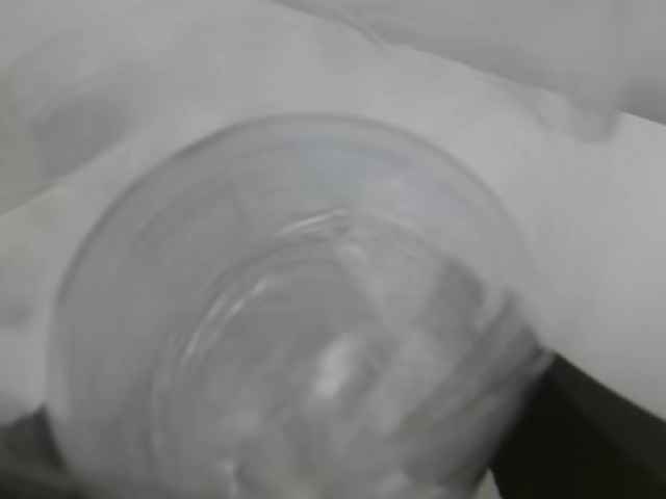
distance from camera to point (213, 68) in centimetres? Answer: 32.2
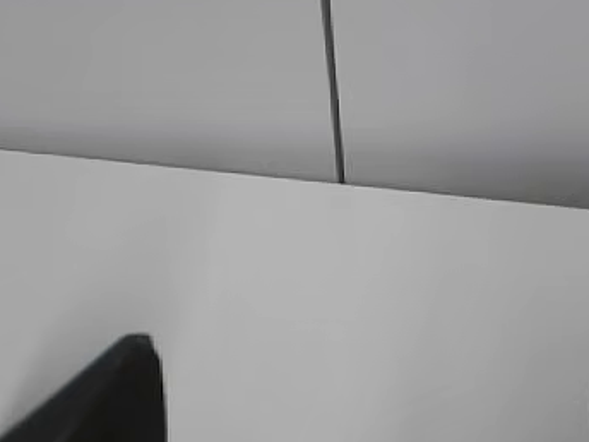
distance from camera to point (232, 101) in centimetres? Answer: 47.2
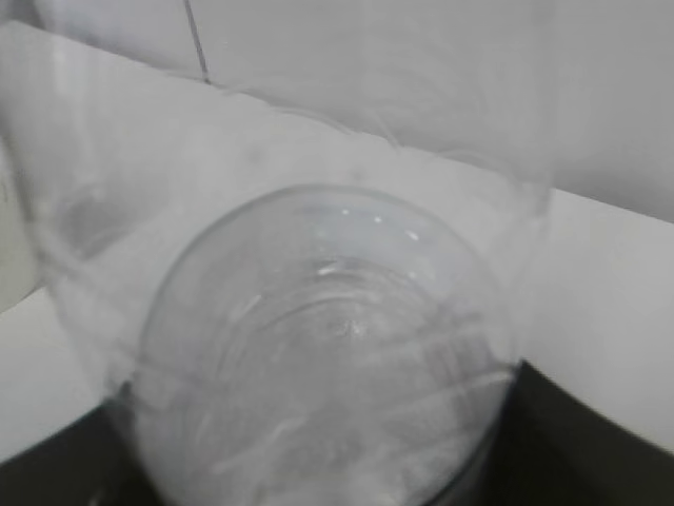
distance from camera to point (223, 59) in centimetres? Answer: 42.4
